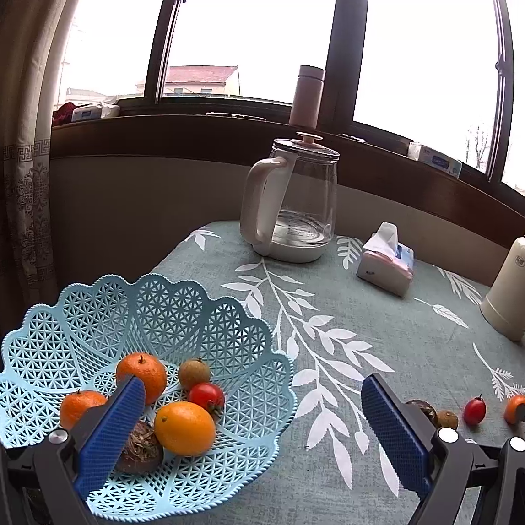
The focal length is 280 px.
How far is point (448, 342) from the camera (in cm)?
33.1
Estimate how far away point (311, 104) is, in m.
0.521
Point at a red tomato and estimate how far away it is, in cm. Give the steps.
Pixel: (206, 395)
Endpoints: (193, 386), (223, 407)
Size in pixels = √((223 − 193)² + (407 − 386)²) = 37 px
True size ≈ 2.7 cm
Depth = focal length × true size / size in pixels = 280 × 2.7 / 37 = 20.4 cm
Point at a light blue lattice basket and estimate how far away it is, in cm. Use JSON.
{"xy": [69, 346], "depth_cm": 20.5}
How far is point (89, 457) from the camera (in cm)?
6.4
